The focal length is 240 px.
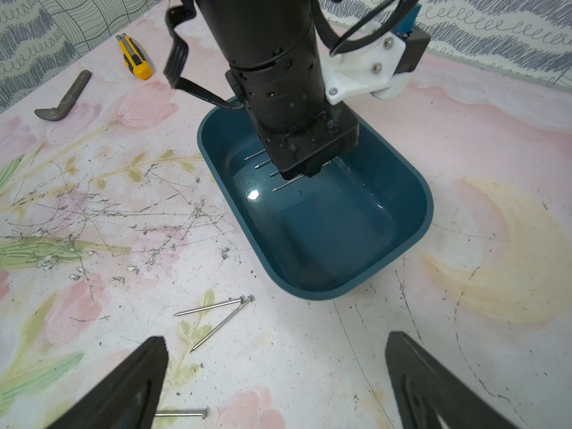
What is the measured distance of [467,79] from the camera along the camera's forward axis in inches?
14.72

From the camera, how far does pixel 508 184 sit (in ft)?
0.971

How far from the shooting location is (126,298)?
263 millimetres

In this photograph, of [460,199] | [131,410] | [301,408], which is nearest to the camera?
[131,410]

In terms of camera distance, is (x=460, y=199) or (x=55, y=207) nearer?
(x=460, y=199)

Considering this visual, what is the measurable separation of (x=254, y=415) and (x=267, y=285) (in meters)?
0.105

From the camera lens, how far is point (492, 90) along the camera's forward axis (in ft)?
1.186

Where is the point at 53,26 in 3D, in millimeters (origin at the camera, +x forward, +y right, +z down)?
(458, -476, -358)

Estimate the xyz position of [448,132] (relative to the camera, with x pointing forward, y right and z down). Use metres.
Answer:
(0.336, 0.219, -0.104)

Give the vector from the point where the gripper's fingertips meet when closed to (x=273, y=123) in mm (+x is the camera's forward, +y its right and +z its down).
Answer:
(76, -5, -110)

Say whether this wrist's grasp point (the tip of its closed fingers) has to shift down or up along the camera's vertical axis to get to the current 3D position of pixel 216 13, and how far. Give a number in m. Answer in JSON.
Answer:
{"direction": "up", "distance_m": 0.138}

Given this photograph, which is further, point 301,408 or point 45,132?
point 45,132

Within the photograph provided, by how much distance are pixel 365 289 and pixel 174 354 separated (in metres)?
0.202

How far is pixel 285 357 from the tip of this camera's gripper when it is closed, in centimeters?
15.6

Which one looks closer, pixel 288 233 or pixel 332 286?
pixel 332 286

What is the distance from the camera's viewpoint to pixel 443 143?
0.328m

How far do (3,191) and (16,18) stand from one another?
0.324 metres

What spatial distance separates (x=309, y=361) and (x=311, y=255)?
0.317ft

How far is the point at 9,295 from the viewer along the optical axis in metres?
0.271

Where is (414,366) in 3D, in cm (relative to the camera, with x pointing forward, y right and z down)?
(8.0, 4.1, 4.5)

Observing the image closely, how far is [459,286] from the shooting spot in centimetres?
25.1

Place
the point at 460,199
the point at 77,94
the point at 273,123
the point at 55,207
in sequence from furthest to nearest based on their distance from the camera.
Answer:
1. the point at 77,94
2. the point at 55,207
3. the point at 460,199
4. the point at 273,123

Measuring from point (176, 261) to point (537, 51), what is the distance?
571 mm

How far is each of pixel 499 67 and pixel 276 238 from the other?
44.2 cm

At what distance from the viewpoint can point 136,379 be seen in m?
0.076

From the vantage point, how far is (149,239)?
11.53 inches

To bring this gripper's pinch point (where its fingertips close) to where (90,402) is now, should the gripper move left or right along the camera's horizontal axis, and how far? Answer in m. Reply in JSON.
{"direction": "left", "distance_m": 0.047}
